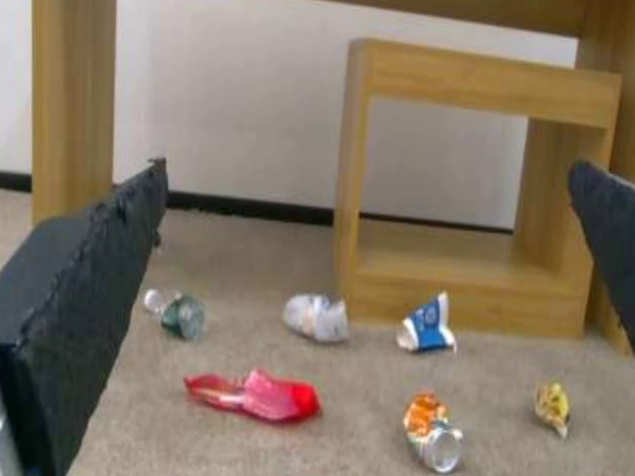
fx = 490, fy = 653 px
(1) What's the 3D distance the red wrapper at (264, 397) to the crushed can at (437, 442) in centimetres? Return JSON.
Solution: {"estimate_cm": 27.0}
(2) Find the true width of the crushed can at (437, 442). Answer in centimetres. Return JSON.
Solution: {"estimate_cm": 6.4}
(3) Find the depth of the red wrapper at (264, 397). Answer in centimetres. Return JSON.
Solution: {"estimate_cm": 77.3}
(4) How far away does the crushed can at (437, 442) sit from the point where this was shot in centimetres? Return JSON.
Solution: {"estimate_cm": 71.6}
